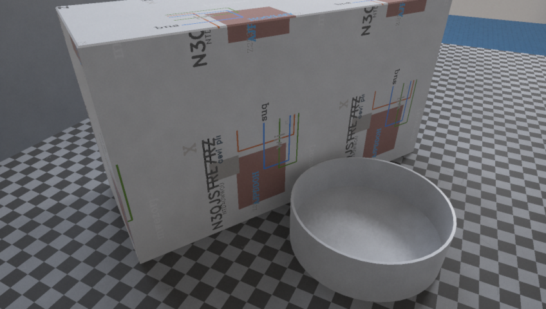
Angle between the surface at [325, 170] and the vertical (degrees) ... 0
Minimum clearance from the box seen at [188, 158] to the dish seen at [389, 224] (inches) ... 0.2
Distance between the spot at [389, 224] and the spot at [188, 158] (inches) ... 5.5
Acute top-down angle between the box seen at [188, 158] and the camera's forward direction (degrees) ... 58
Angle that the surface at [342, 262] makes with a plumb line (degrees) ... 0
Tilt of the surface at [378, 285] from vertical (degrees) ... 1
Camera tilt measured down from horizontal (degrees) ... 33
